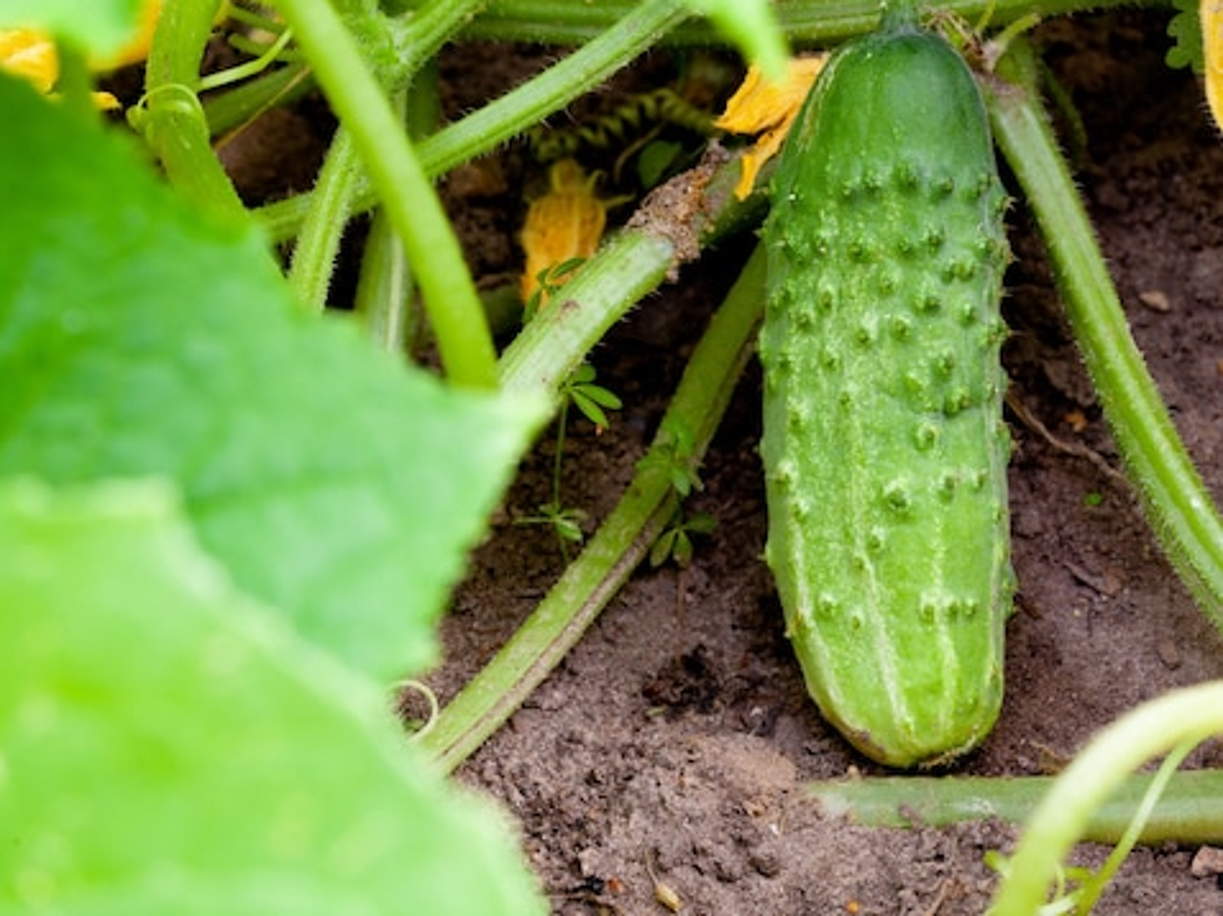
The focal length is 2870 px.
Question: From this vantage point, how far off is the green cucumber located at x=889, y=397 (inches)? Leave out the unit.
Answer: 16.7

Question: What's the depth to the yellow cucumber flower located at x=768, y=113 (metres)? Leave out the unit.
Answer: 0.449

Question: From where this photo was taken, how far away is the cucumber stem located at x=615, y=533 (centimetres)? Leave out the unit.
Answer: 45.0

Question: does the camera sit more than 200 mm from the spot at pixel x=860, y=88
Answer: Yes.

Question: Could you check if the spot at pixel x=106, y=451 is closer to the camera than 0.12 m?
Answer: No.

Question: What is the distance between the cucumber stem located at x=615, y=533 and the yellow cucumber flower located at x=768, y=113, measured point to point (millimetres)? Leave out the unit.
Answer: 70

